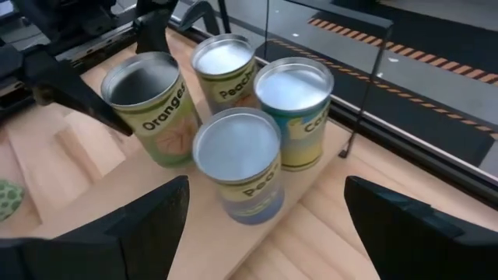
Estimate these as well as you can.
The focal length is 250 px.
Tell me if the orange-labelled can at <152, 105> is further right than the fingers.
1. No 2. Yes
1
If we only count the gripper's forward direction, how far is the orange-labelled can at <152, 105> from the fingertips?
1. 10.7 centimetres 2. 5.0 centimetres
1
